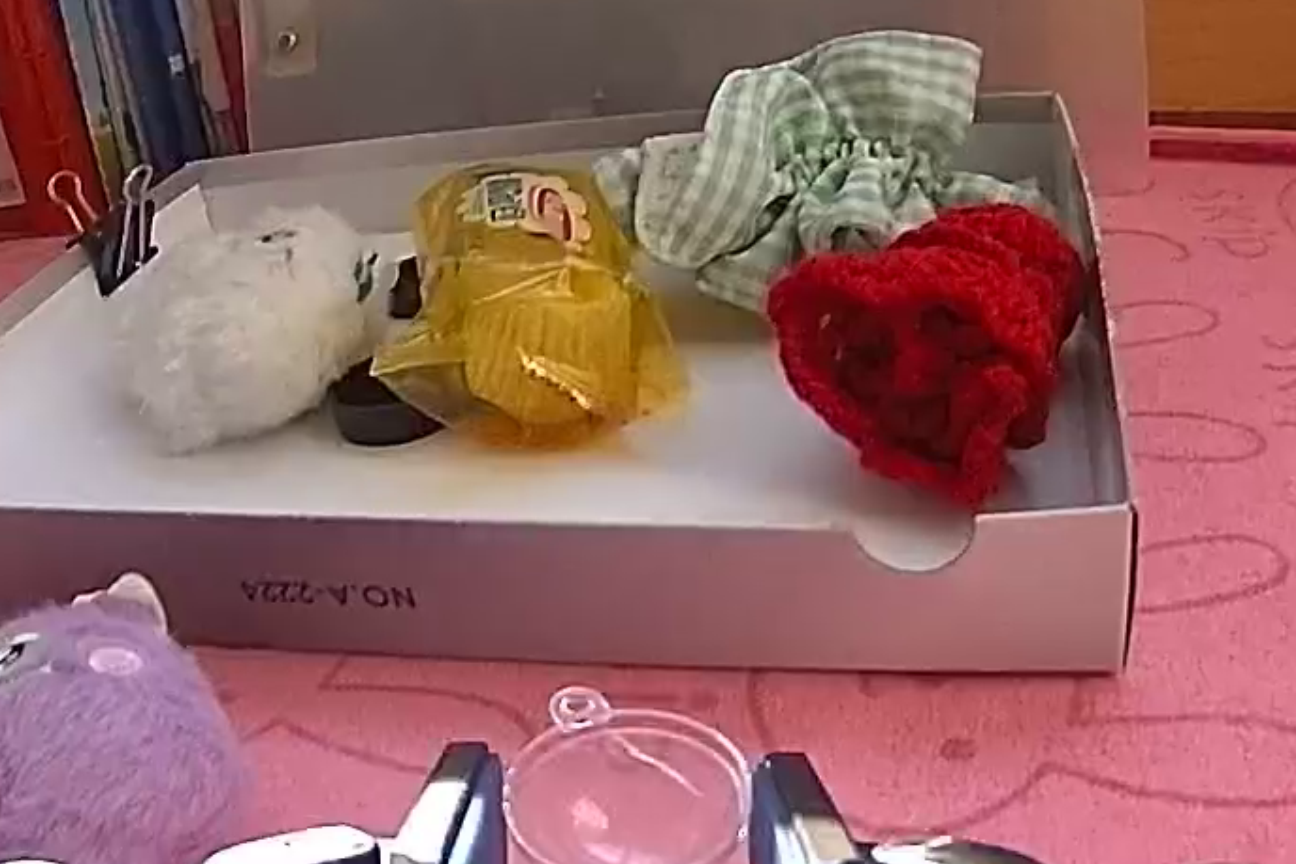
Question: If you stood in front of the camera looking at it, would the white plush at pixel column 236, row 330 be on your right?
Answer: yes

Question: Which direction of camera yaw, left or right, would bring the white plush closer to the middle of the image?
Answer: left

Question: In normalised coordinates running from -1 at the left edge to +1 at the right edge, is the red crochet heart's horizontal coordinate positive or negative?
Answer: positive

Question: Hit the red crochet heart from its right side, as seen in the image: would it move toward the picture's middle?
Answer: yes

